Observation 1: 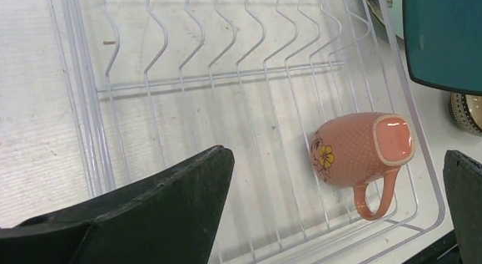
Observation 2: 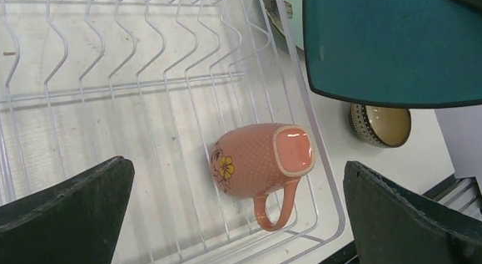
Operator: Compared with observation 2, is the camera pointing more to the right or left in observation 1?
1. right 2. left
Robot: 2
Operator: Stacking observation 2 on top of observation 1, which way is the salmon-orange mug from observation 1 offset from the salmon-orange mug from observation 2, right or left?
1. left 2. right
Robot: 2
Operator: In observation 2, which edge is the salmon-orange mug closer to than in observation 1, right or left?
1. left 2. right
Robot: 1
